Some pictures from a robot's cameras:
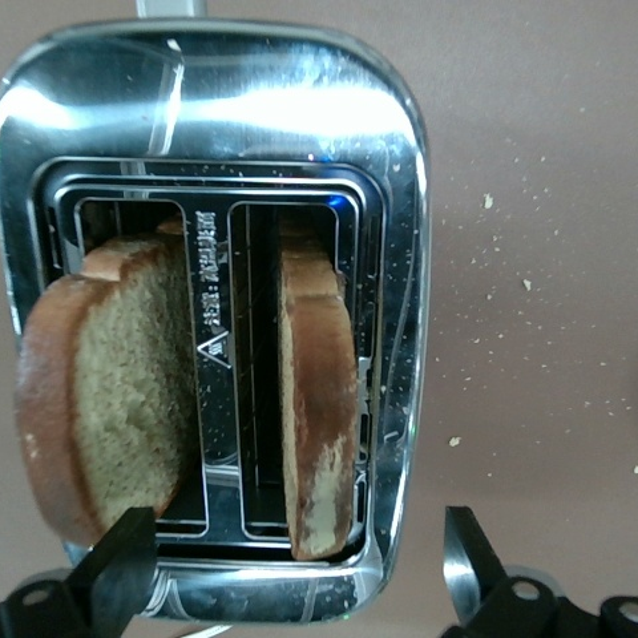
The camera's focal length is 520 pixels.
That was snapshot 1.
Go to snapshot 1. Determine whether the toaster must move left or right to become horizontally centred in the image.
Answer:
right
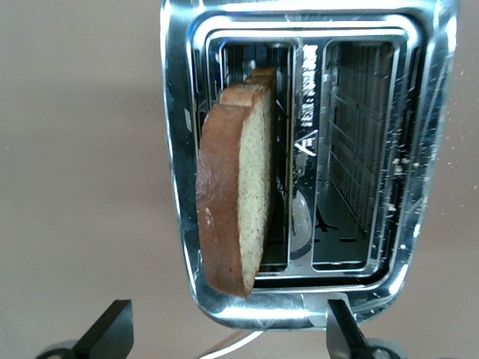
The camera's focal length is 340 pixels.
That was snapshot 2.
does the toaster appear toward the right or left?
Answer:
right
